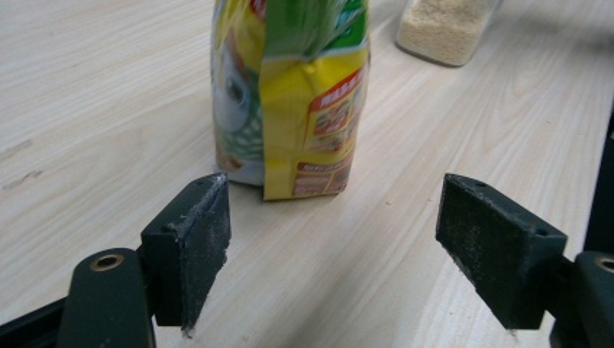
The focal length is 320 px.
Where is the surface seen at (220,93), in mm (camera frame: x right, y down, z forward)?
(-36, -33, 129)

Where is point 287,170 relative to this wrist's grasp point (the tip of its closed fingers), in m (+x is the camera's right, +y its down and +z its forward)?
(-0.019, -0.009, 0.040)

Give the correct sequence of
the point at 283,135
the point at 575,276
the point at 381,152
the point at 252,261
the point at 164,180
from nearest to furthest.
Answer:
the point at 575,276
the point at 283,135
the point at 252,261
the point at 164,180
the point at 381,152

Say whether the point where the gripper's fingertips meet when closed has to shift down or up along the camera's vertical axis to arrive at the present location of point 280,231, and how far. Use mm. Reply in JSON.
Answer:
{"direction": "down", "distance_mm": 23}

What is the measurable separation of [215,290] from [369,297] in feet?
0.238

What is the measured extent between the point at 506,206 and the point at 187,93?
8.31 inches

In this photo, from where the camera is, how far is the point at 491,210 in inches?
3.01

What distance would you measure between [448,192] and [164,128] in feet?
0.578

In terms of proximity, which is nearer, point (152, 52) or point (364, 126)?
point (364, 126)

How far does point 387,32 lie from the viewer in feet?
1.009

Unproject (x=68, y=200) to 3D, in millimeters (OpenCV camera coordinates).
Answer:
(-126, 14, 165)

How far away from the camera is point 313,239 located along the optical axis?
6.47 inches

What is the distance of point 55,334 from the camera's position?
57 millimetres

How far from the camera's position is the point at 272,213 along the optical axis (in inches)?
6.76

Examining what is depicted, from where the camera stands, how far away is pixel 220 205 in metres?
0.088

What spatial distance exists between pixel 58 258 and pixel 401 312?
0.162 m

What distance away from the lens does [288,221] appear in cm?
17.0

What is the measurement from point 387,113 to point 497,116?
0.294ft

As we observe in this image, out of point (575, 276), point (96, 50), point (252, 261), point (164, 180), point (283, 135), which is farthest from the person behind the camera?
point (96, 50)

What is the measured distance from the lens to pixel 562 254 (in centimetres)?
6.6

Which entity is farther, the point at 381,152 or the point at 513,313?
the point at 381,152

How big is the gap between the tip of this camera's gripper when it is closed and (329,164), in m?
0.042

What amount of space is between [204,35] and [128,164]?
14.8cm

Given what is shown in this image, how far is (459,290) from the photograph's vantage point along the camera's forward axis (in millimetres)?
155

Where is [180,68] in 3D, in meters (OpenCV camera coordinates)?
(-0.098, -0.081, 0.241)

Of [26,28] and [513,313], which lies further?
[26,28]

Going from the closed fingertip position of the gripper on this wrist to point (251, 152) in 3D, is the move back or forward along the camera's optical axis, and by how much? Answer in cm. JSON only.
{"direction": "forward", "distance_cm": 3.6}
